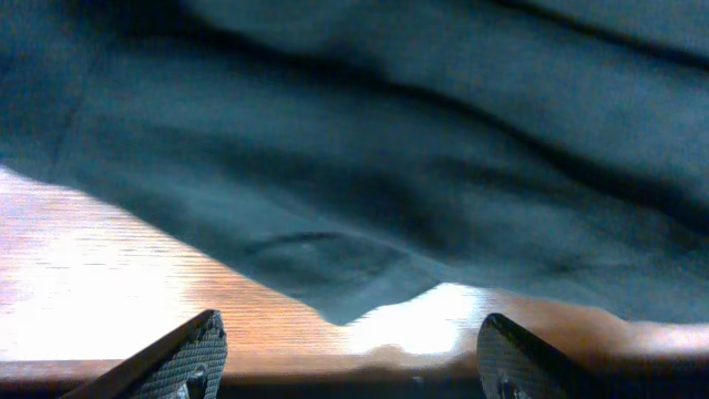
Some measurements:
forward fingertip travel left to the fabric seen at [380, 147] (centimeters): 2
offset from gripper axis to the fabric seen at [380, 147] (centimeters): right by 1, up by 4
